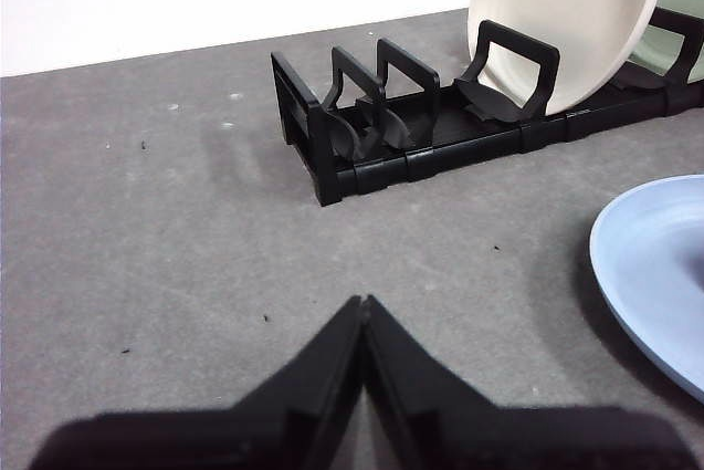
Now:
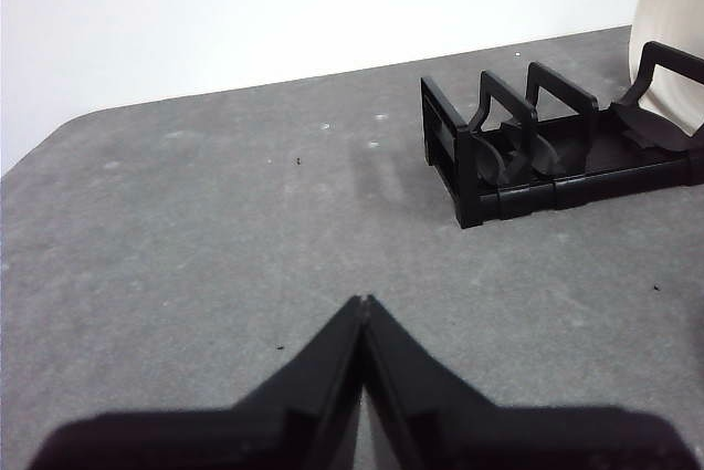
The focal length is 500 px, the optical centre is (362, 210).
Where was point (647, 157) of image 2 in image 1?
[486, 129]
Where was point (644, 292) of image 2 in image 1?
[487, 252]
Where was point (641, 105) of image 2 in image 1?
[480, 81]
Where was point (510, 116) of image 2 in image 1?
[362, 93]
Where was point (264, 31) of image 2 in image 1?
[96, 2]
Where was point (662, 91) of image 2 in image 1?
[497, 67]
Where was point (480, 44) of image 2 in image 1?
[334, 23]
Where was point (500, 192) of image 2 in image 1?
[356, 168]
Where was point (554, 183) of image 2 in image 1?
[405, 156]
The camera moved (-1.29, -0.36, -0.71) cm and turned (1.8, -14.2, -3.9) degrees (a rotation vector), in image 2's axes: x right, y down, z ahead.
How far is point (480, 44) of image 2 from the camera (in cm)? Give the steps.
Match in image 1: (334, 23)
Lens distortion: small
Without the rotation = (334, 23) rotated by (-1.8, 14.2, 3.9) degrees = (471, 40)
Parallax in x = 471 - 480 = -9 px, too small to triangulate
Depth by eye ≈ 74.2 cm
